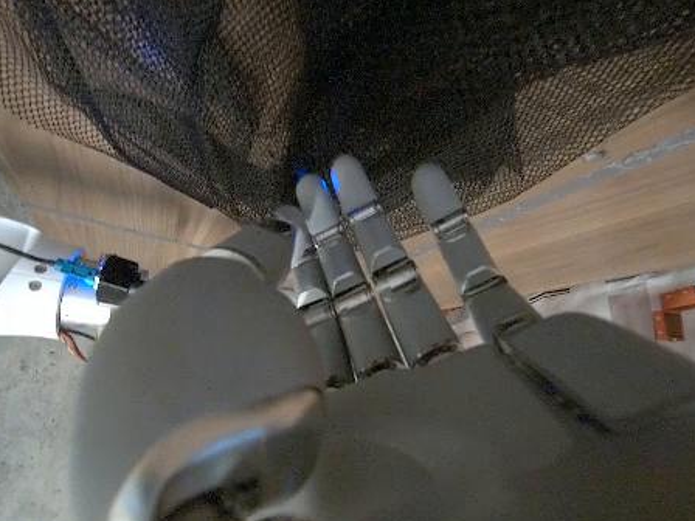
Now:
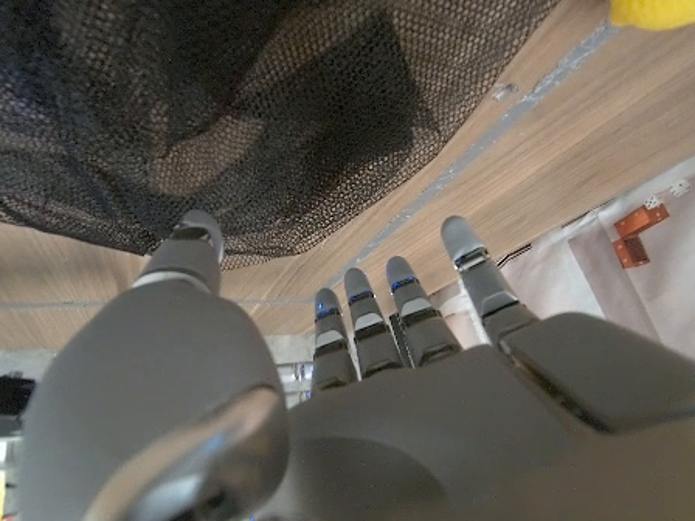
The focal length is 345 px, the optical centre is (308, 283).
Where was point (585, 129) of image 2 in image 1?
[662, 204]
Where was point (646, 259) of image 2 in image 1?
[680, 337]
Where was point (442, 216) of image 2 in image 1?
[494, 242]
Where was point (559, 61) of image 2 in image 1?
[658, 140]
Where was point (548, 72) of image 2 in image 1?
[644, 147]
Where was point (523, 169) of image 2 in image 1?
[588, 223]
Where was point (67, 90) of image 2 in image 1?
[209, 64]
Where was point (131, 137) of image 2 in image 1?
[245, 112]
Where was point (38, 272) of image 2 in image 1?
[116, 196]
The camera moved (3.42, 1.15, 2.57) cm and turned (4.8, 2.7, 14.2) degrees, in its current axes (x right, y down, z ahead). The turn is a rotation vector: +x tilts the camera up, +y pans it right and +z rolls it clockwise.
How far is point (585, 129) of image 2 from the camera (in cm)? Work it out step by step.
Same point in image 1: (662, 204)
Lens distortion: small, but non-square pixels can throw off triangulation
Estimated depth ≈ 29.2 cm
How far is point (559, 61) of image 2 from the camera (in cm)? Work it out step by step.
Same point in image 1: (658, 140)
Lens distortion: small, but non-square pixels can throw off triangulation
Estimated depth ≈ 22.6 cm
